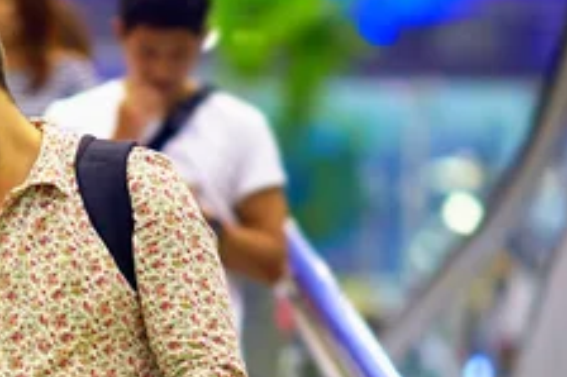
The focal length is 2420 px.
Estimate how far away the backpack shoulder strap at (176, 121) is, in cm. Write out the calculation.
Edge pixels: (205, 84), (151, 149)
Real size: about 23.2 cm
Size in the image = sqrt((205 - 151)^2 + (149 - 84)^2) = 85 px
Depth = focal length * real size / size in the image = 2420 * 23.2 / 85 = 660.5 cm
